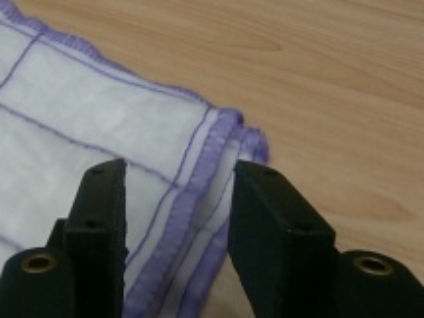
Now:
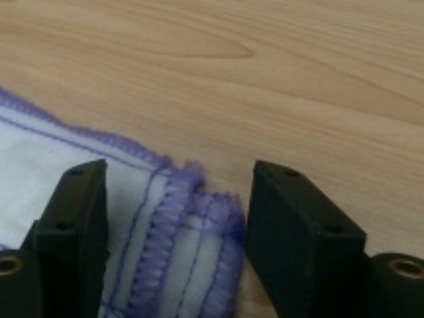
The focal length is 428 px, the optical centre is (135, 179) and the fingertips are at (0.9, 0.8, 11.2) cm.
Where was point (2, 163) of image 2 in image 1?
[100, 99]
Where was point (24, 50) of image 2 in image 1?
[111, 32]
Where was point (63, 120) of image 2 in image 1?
[143, 76]
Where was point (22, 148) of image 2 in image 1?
[114, 91]
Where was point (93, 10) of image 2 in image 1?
[162, 10]
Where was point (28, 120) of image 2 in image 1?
[118, 74]
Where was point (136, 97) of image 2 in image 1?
[194, 68]
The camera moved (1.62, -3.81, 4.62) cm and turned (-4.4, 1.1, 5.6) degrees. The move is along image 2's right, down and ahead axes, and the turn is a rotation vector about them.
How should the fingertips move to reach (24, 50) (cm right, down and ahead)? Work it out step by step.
Match in image 1: (111, 32)
Lens distortion: small
Corrected for the turn = (111, 32) rotated by (4.4, -1.1, -5.6) degrees = (86, -2)
Disparity in x = 86 − 24 = 62 px
Pixels from centre = 86 − 135 = -49 px
Depth = (focal length × move right − pixels from centre × move ahead) / disparity = (428 × 1.62 − (-49) × 4.62) / 62 = (693.36 − (-226.38)) / 62 = 919.74 / 62 = 14.8 cm
Right of the camera = (x − centre x) × depth / focal length = (24 − 135) × 14.8 / 428 = -3.8 cm
Down from the camera = (y − centre y) × depth / focal length = (50 − 179) × 14.8 / 428 = -4.5 cm
Offset = (right, down, depth) − fingertips = (-3.8, -4.5, 14.8) − (0.9, 0.8, 11.2) = (-4.7, -5.3, 3.6) cm
Between the fingers? no
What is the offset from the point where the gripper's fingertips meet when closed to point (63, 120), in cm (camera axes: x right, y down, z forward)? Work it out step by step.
Match in image 1: (143, 76)
Lens distortion: small
Corrected for the turn = (143, 76) rotated by (4.4, -1.1, -5.6) degrees = (123, 41)
Disparity in y = 41 − 120 = -79 px
Pixels from centre = 41 − 179 = -138 px
Depth = (focal length × move down − pixels from centre × move ahead) / disparity = (428 × (-3.81) − (-138) × 4.62) / (-79) = (-1630.68 − (-637.56)) / (-79) = -993.12 / (-79) = 12.6 cm
Right of the camera = (x − centre x) × depth / focal length = (63 − 135) × 12.6 / 428 = -2.1 cm
Down from the camera = (y − centre y) × depth / focal length = (120 − 179) × 12.6 / 428 = -1.7 cm
Offset = (right, down, depth) − fingertips = (-2.1, -1.7, 12.6) − (0.9, 0.8, 11.2) = (-3.0, -2.5, 1.4) cm
Between the fingers? no
